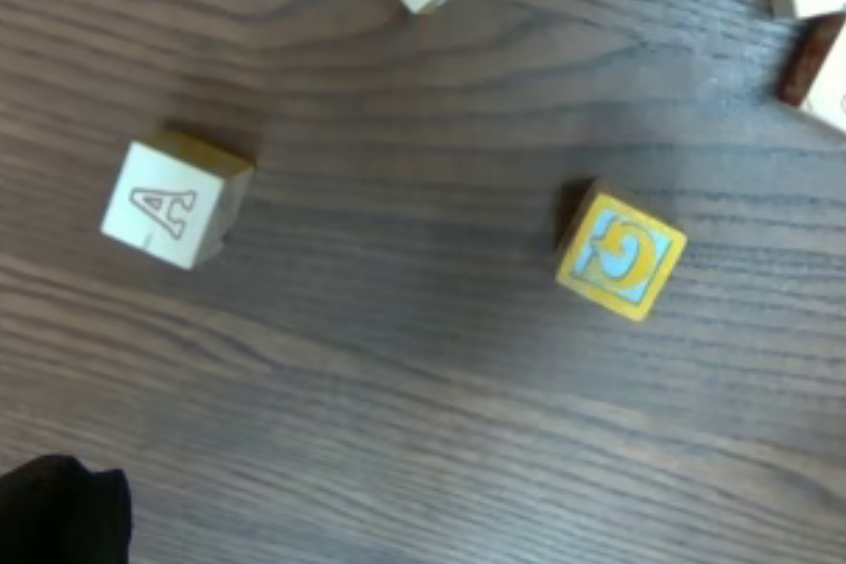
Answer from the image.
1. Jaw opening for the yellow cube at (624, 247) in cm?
3.2 centimetres.
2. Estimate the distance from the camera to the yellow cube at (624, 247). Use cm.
26.5 centimetres.
